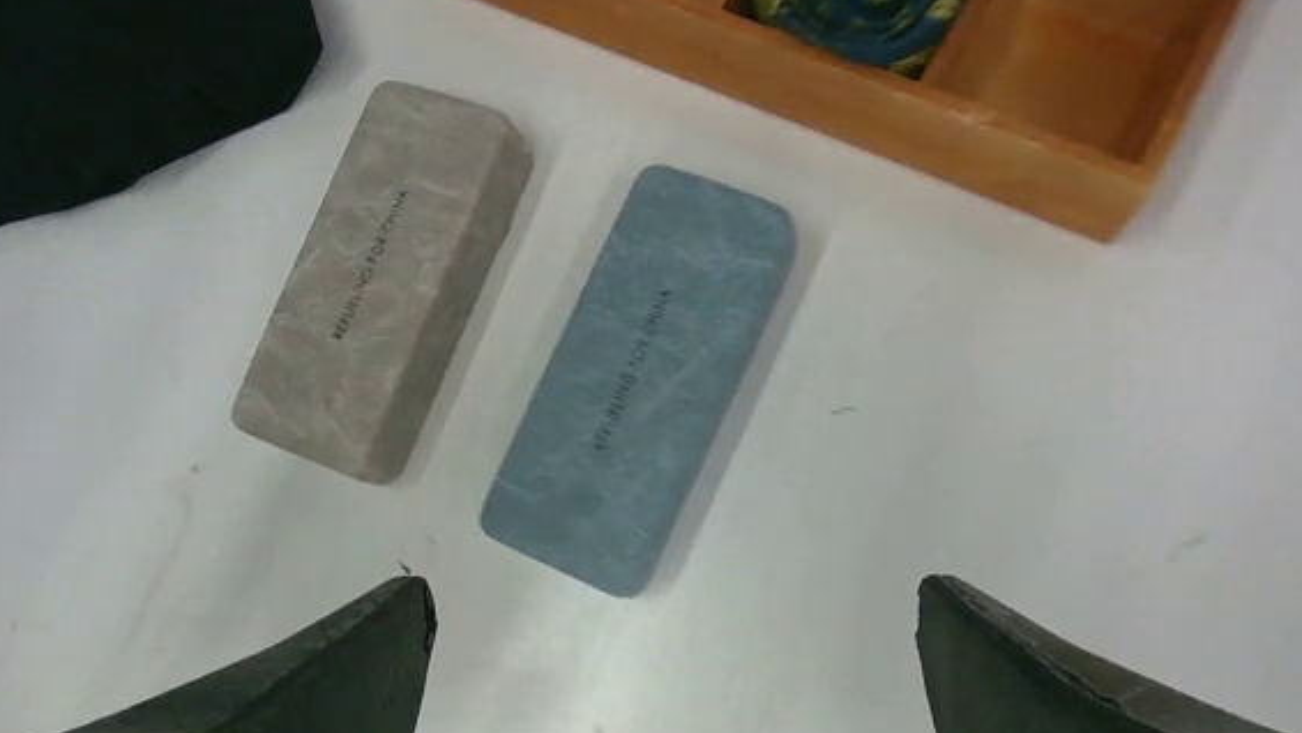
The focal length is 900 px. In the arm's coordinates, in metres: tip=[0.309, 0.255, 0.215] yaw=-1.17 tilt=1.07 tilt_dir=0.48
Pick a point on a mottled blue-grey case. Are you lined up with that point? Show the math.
Mottled blue-grey case: pixel (651, 360)
Where the gripper would land, going straight down: (753, 628)
Gap right in the picture ≈ -0.035 m
Gap up in the picture ≈ 0.097 m
Picture right, in the arm's axes = (cos(yaw), sin(yaw)) = (cos(-1.17), sin(-1.17)) = (0.390, -0.921)
Picture up, in the arm's axes = (-sin(yaw), cos(yaw)) = (0.921, 0.390)
Move = gap right × picture right + gap up × picture up = -0.035 × (0.390, -0.921) + 0.097 × (0.921, 0.390) = (0.076, 0.070) m
New position = tip + move = (0.309, 0.255) + (0.076, 0.070) = (0.385, 0.325) m
Distance to move = √(0.076² + 0.070²) = 0.103 m
Lined up (within 0.02 m)? 0.103 ≥ 0.02, so no
